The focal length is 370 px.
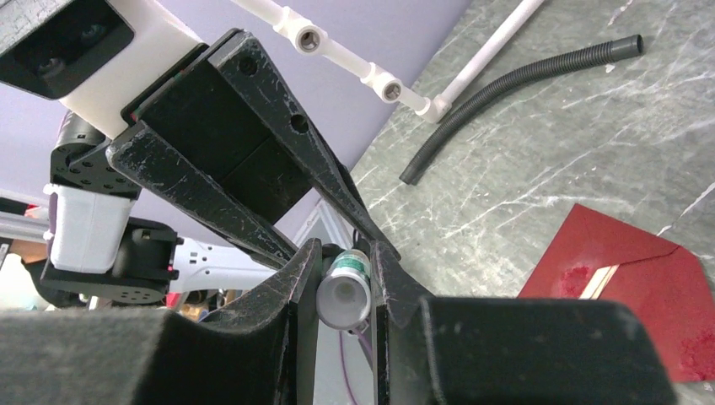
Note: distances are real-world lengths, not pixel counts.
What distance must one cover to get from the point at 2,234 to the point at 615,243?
0.905 meters

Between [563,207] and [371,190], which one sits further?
[371,190]

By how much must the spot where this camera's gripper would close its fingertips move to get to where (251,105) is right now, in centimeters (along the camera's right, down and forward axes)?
(-4.3, -6.0, 1.0)

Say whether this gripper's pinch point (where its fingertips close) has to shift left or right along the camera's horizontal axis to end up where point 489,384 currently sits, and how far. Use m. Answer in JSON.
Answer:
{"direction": "right", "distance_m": 0.016}

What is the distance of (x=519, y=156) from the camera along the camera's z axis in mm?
523

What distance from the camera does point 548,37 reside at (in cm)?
54.4

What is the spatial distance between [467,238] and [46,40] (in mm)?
516

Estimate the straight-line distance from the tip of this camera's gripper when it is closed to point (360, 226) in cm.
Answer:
3.4

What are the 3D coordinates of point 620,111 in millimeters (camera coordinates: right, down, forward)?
(311, -108, 439)

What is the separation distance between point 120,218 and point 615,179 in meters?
0.531

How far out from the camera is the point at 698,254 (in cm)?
35.1

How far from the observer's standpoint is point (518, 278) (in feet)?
1.559

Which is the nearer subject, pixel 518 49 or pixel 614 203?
pixel 614 203

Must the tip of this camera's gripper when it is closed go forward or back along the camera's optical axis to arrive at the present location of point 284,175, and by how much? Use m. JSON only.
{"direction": "forward", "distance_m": 0.058}

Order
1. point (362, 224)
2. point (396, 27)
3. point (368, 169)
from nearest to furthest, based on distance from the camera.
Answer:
1. point (362, 224)
2. point (396, 27)
3. point (368, 169)

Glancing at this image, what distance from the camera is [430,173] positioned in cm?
64.4

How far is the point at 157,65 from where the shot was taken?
0.155 m

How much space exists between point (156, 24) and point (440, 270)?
50.3 centimetres

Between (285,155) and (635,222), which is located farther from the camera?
(635,222)

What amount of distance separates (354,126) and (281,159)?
60.0 centimetres

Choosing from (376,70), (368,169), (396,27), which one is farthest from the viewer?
(368,169)

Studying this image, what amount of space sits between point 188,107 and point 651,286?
0.444 metres

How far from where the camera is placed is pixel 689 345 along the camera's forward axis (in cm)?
33.0

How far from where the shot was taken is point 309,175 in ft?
0.580

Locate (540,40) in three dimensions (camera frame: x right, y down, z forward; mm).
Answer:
(269, -243, 552)

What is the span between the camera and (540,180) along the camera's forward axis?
1.607 ft

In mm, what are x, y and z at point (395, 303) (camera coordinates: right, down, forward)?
(7, 22, 80)
